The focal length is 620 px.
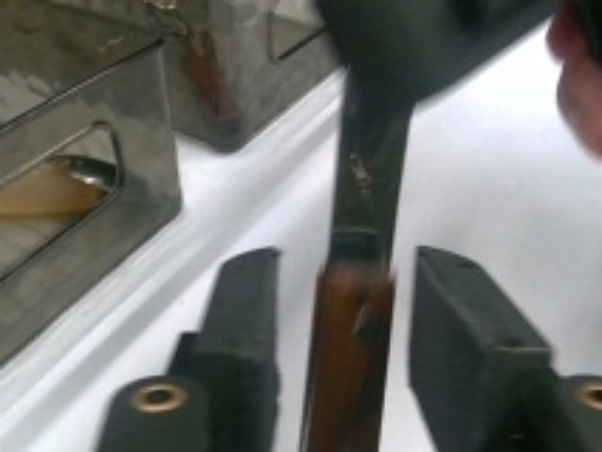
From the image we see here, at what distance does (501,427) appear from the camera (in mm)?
77

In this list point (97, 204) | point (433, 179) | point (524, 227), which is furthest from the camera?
point (433, 179)

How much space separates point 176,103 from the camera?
29.2 centimetres

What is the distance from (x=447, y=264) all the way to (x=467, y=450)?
0.033 meters

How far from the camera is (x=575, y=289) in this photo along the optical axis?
23.8 centimetres

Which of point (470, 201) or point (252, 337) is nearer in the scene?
point (252, 337)

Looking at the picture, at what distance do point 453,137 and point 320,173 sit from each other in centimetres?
7.5

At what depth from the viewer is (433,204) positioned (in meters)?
0.273

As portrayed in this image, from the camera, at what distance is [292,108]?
33.1 centimetres

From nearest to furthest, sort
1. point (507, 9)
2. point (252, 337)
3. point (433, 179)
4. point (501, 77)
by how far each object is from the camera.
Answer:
point (252, 337)
point (507, 9)
point (433, 179)
point (501, 77)

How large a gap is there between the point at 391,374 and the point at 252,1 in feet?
0.542

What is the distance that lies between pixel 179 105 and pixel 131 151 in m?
0.078

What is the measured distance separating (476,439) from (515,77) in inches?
12.64

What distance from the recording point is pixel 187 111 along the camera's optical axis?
29.2 cm

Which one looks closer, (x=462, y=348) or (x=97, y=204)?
(x=462, y=348)

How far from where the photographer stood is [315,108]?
33.2 cm

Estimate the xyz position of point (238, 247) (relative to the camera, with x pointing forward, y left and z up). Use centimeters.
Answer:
(24.9, 2.5, -0.9)

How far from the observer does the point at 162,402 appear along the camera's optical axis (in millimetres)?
69

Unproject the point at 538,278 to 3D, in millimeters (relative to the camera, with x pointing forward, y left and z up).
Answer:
(242, -93, -21)

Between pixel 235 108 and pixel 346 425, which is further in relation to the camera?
pixel 235 108

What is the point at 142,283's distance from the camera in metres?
0.232

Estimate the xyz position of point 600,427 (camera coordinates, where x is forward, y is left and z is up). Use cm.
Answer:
(6.5, -3.2, -2.2)

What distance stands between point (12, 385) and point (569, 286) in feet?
0.675
